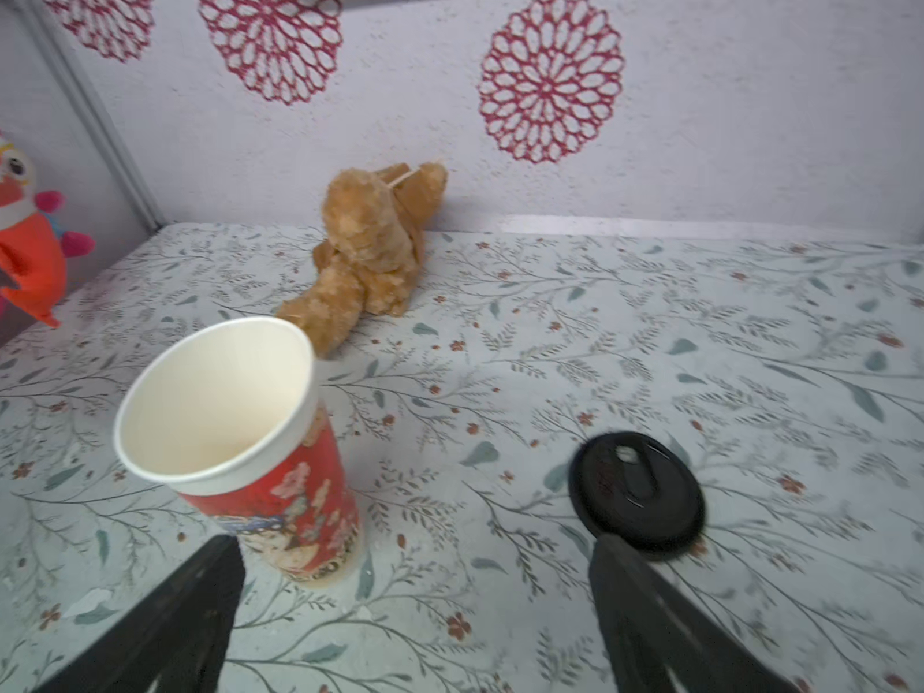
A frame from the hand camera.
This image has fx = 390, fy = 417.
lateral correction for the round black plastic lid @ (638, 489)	right
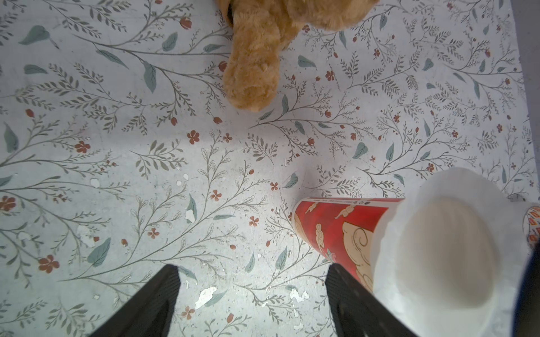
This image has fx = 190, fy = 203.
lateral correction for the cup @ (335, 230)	right
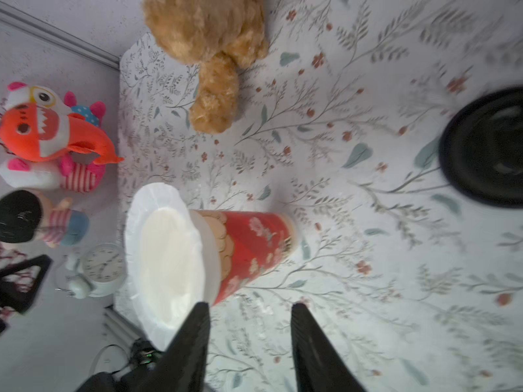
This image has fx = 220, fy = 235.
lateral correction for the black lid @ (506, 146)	right
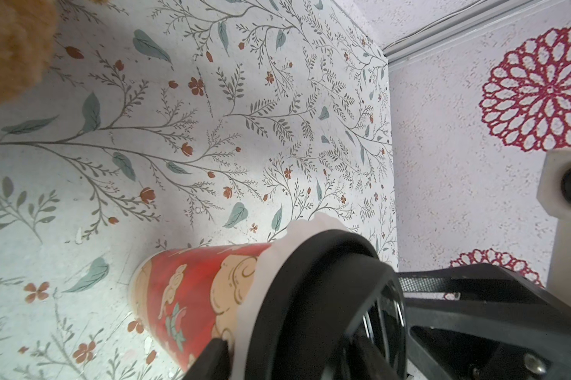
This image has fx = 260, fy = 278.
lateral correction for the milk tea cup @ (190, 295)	left
